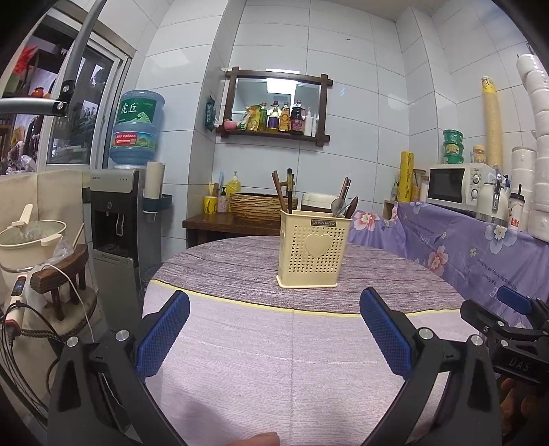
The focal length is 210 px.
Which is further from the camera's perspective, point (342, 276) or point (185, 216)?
point (185, 216)

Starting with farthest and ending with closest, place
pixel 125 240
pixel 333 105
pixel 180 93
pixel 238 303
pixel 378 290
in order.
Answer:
pixel 333 105
pixel 180 93
pixel 125 240
pixel 378 290
pixel 238 303

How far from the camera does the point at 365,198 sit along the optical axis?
1.442m

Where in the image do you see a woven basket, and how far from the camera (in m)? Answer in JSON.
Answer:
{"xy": [254, 206], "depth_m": 1.026}

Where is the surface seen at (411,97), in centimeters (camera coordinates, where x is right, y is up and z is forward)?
(111.8, 109.0, 119.4)

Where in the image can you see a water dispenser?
(120, 213)

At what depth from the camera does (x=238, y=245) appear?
0.681 meters

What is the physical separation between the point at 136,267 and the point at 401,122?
6.666 feet

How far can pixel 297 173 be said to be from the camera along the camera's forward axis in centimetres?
140.8

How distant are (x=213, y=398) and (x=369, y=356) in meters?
0.205

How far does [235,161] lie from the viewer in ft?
4.554

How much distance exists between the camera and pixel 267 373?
204 millimetres

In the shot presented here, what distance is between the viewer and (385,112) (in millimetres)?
1290

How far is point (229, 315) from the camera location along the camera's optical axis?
0.312 m

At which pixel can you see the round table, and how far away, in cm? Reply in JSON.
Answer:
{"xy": [240, 268], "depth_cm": 50.5}

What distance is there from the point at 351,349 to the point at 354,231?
32.42 inches

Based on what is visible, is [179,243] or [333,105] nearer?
[179,243]

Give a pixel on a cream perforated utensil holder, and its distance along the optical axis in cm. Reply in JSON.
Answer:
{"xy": [314, 249], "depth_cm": 41.5}

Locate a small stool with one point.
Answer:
(59,277)

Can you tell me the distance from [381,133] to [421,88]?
0.556m

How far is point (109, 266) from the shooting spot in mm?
810

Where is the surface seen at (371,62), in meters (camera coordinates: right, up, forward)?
(0.797, 1.391, 1.186)
